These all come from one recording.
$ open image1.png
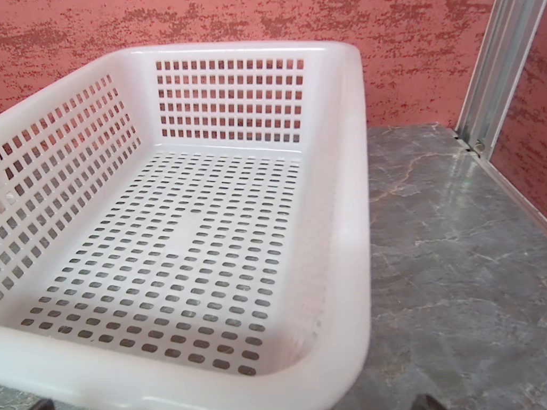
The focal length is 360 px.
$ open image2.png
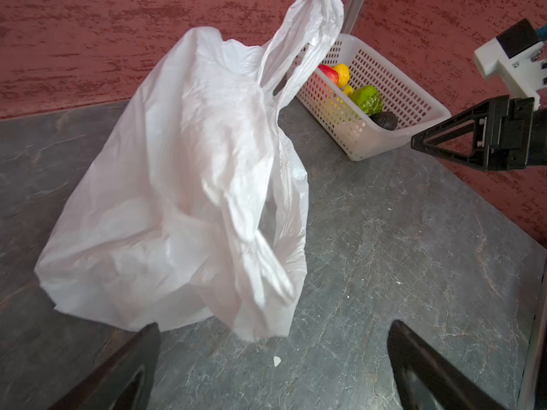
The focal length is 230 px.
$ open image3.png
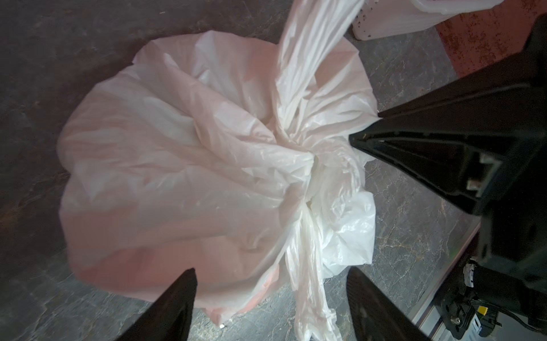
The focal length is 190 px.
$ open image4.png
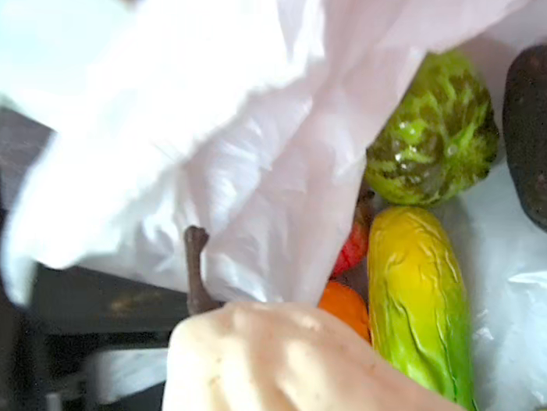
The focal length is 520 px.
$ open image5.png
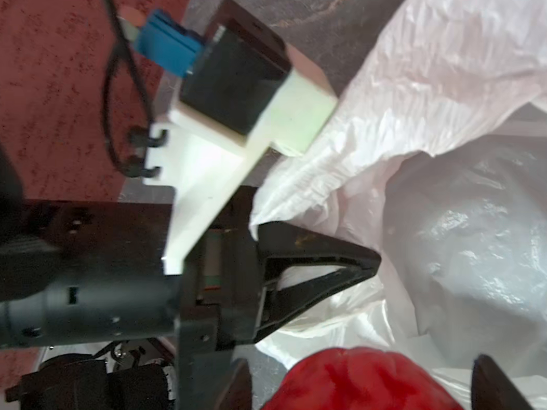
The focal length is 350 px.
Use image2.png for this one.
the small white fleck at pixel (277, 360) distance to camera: 26 centimeters
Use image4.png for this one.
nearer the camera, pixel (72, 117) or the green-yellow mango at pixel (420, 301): pixel (72, 117)
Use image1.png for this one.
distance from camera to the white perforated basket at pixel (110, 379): 10 centimeters
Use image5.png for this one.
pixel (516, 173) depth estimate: 25 centimeters
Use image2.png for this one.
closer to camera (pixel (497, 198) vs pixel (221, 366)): pixel (221, 366)
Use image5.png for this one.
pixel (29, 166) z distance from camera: 61 centimeters
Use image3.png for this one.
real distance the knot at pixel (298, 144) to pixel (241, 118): 4 centimeters
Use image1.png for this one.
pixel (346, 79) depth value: 27 centimeters
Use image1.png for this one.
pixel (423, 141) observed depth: 42 centimeters
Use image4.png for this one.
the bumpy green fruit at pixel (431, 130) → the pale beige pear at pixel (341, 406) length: 18 centimeters
